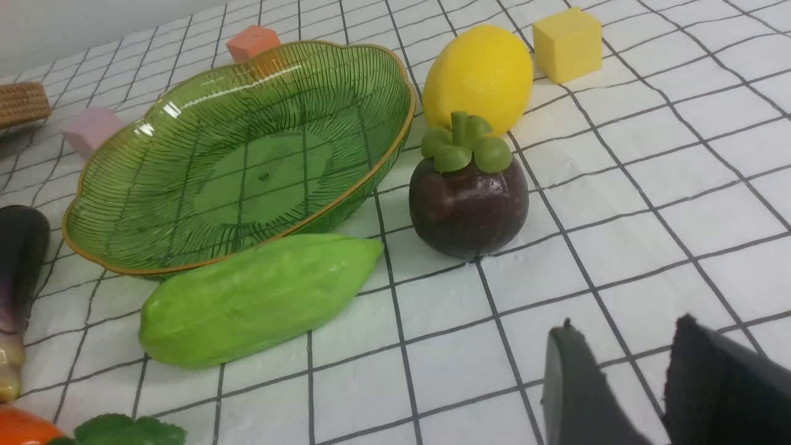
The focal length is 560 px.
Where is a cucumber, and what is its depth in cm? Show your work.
Position in the image: (248, 301)
Edges: (140, 342), (381, 253)
Apparent span = √((381 − 140)² + (342 − 253)²) = 257 px
Real span ≈ 12.5 cm
Depth = focal length × real span ÷ apparent span = 560 × 12.5 ÷ 257 = 27.2 cm
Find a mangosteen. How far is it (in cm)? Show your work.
Position in the image: (468, 184)
Edges: (424, 135), (502, 246)
Apparent span = √((502 − 424)² + (246 − 135)²) = 136 px
Real span ≈ 7.0 cm
Depth = focal length × real span ÷ apparent span = 560 × 7.0 ÷ 136 = 28.8 cm
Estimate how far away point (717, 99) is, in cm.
33.1
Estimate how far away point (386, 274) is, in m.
0.306
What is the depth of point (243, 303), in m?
0.265
